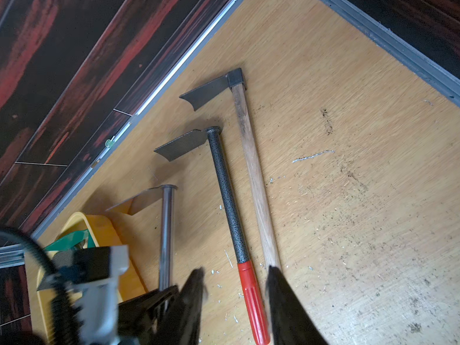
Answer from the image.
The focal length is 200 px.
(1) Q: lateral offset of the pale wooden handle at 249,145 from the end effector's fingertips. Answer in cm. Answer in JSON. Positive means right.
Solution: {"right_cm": 3.1}
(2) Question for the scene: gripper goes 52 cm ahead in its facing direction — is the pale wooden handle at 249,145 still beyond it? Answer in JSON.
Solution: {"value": false}
